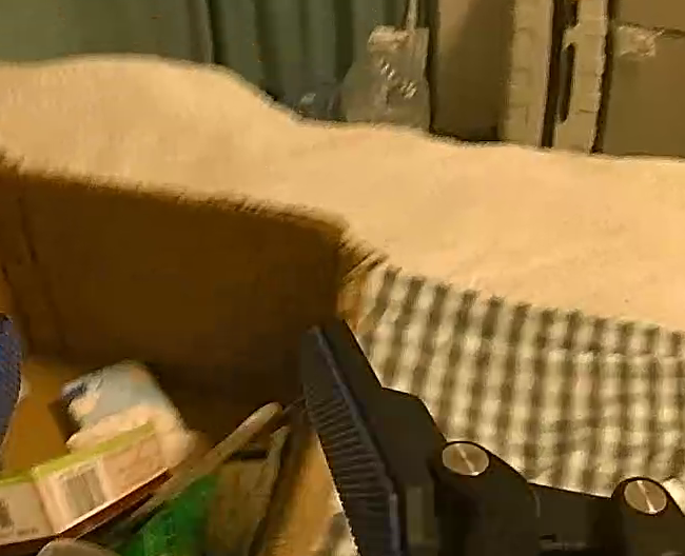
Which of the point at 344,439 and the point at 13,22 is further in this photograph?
the point at 13,22

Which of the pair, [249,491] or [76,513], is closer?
[76,513]

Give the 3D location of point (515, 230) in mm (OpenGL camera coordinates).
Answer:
(140, 34, -510)

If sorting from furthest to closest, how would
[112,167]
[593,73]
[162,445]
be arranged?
[593,73]
[112,167]
[162,445]

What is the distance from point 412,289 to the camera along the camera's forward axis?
43.9 centimetres

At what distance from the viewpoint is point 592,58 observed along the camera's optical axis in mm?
1589

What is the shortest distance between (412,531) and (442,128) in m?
2.251

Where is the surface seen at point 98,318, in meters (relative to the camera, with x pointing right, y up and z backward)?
(-0.136, -0.025, -0.349)

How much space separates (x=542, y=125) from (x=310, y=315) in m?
1.599

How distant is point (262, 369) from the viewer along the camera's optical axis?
0.330 meters

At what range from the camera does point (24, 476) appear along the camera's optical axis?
0.194 m

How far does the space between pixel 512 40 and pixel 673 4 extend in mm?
482

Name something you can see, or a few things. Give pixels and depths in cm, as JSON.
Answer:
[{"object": "open cardboard box", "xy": [165, 267], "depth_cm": 30.8}]

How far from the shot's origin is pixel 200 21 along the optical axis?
216.7 centimetres

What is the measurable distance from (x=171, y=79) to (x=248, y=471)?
43.2 cm

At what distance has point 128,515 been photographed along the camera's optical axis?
24.6 centimetres

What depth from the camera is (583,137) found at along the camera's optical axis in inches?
67.89

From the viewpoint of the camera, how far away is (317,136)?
0.616m
